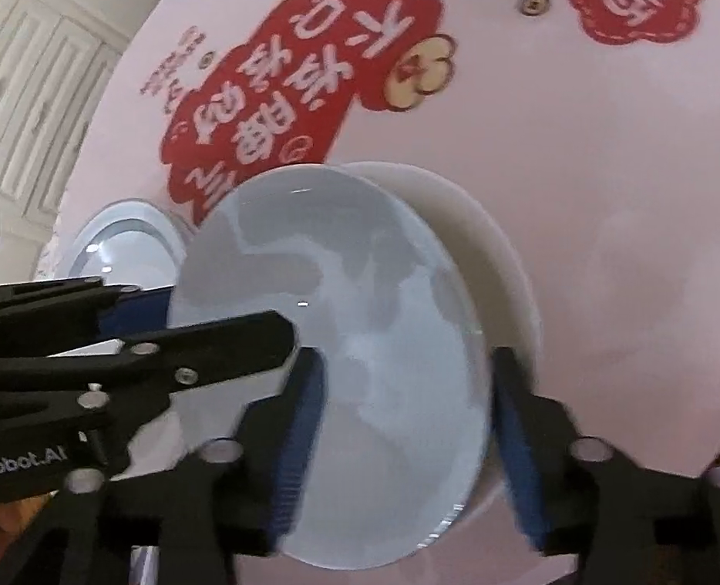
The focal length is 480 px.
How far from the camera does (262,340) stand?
13.9 centimetres

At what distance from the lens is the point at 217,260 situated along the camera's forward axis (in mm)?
163

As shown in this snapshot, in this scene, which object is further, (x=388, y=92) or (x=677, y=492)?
(x=388, y=92)

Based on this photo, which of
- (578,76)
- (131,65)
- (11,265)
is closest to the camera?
(578,76)

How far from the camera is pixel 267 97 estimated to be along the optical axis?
0.946 ft

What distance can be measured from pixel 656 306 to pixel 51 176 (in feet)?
6.54

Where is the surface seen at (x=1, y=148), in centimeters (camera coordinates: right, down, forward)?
(-137.1, -48.2, 135.0)

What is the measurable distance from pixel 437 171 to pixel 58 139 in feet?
6.15

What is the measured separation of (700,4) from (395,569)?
30.5 centimetres

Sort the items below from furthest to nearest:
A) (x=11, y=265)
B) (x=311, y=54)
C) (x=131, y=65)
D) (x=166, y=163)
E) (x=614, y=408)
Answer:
1. (x=11, y=265)
2. (x=131, y=65)
3. (x=166, y=163)
4. (x=311, y=54)
5. (x=614, y=408)

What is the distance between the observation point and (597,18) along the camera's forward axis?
0.18 meters

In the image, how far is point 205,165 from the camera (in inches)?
12.01

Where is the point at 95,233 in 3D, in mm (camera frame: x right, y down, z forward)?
(-187, -36, 295)

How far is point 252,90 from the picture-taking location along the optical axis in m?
0.30

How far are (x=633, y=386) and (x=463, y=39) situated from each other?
0.19m

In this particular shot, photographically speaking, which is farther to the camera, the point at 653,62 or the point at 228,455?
the point at 653,62

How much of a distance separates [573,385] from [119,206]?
0.920 feet

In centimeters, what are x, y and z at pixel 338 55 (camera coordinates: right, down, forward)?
(-1.6, -14.4, 26.4)

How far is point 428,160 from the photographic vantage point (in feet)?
0.72

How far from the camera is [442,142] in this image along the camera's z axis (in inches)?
8.55

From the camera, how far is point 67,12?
1341mm

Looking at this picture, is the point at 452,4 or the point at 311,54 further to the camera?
the point at 311,54

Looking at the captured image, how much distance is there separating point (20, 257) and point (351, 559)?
200.3 centimetres
